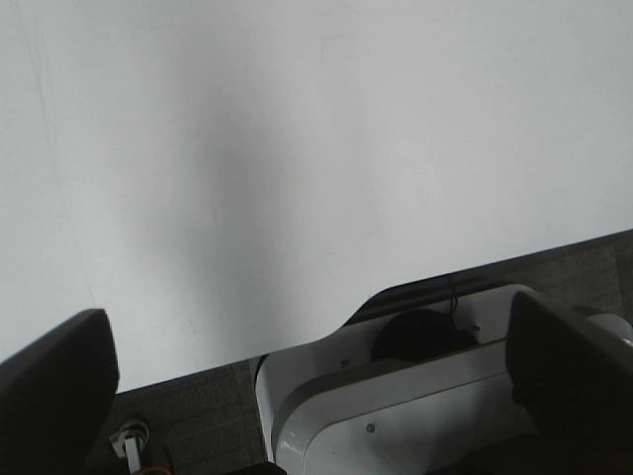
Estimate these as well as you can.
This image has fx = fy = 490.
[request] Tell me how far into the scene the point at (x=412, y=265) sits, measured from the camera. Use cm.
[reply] about 34.8 centimeters
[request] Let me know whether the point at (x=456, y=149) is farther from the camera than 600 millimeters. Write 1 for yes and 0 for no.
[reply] 0
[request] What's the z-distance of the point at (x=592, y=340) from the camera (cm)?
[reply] about 9.3 centimeters
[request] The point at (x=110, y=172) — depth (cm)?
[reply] about 29.8 centimeters
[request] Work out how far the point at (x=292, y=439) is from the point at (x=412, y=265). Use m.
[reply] about 0.317 meters
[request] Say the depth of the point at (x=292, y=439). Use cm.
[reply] about 55.7 centimeters
